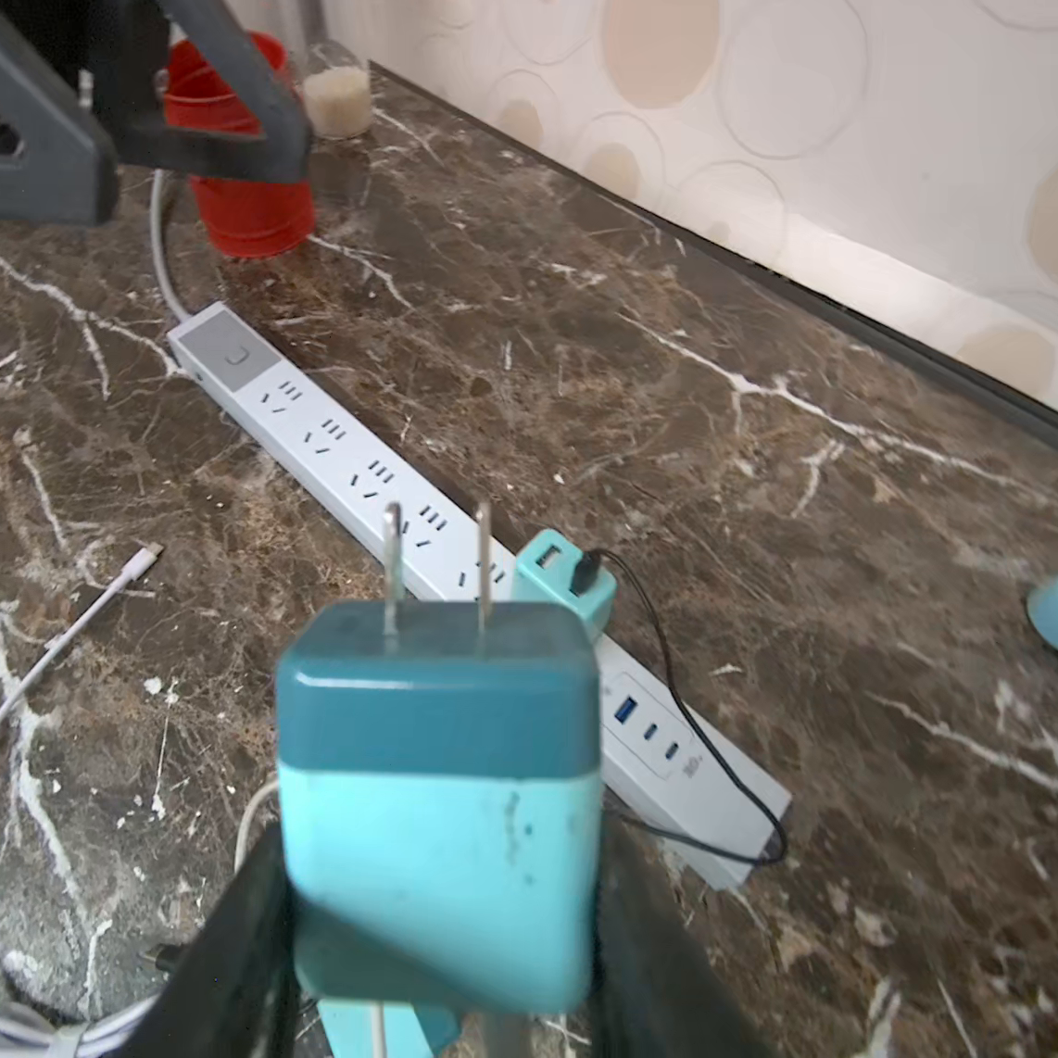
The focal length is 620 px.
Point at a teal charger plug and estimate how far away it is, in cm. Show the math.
Pixel: (551, 558)
Edges: (517, 555), (613, 604)
Apparent size = sqrt((613 - 517)^2 + (604 - 555)^2) = 108 px
Real size: about 4.4 cm
Distance = focal length * real size / apparent size = 620 * 4.4 / 108 = 25.3 cm
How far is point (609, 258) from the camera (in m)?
0.50
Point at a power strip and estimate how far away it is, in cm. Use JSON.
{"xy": [323, 446], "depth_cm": 36.2}
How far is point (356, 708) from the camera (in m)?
0.07
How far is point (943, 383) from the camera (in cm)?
42.2
